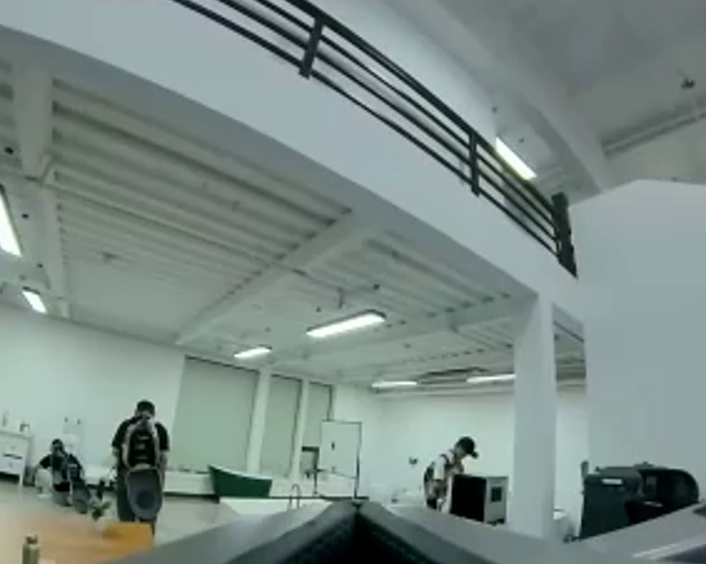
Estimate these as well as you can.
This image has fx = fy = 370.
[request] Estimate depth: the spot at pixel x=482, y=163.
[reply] approx. 11.3 ft
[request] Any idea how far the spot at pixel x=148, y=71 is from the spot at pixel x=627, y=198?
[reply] approx. 14.8 ft
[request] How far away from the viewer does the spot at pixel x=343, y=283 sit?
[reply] approx. 12.9 ft
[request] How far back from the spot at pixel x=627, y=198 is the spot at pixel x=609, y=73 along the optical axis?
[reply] approx. 4.0 ft
